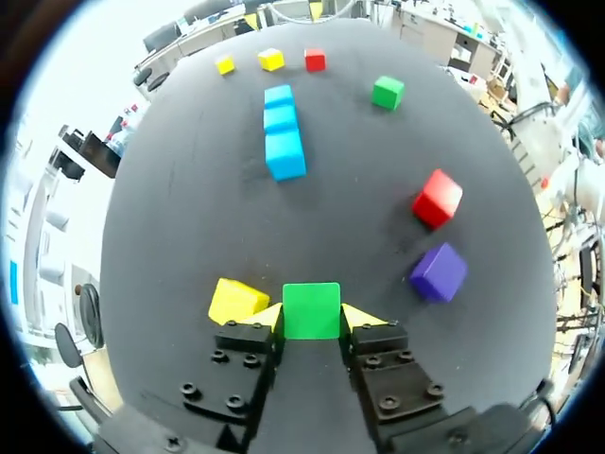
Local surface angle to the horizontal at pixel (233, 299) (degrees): 3 deg
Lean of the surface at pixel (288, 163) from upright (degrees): 5 deg
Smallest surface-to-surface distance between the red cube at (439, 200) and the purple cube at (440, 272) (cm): 2.1cm
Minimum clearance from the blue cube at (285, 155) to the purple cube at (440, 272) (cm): 11.7cm
